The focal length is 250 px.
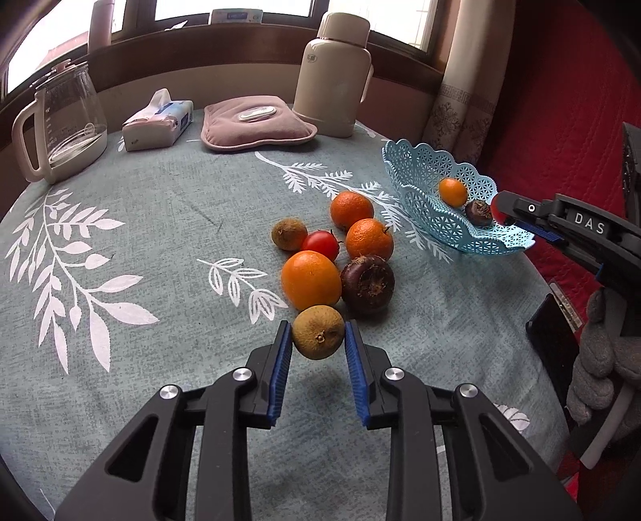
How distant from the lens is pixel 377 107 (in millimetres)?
707

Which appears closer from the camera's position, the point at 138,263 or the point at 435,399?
the point at 435,399

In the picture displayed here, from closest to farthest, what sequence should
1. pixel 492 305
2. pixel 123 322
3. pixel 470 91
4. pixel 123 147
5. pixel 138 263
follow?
pixel 123 322 < pixel 138 263 < pixel 492 305 < pixel 123 147 < pixel 470 91

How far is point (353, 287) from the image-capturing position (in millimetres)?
161

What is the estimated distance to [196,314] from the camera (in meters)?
0.148

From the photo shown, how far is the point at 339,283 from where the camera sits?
156 mm

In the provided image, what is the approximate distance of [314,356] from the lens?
4.51 inches

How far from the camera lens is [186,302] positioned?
0.152m

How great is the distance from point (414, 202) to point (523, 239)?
0.161 meters

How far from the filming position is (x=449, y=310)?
7.36 inches

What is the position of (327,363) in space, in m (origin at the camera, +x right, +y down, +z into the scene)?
(0.006, 0.060, 0.142)

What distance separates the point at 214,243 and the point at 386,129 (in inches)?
33.36

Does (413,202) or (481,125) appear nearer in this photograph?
(413,202)

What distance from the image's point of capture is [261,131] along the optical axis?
0.985 ft

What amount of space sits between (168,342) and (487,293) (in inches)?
10.97

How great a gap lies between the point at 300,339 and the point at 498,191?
112.5 cm

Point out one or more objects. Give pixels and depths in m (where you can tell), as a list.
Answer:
- small tomato [321,245]
- tissue pack [157,120]: 0.264 m
- dark purple fruit [367,283]: 0.163 m
- brown longan-like fruit [317,332]: 0.113 m
- glass jug [64,120]
- basket [417,188]

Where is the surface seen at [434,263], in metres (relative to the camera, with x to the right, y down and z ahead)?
(0.113, -0.001, 0.220)
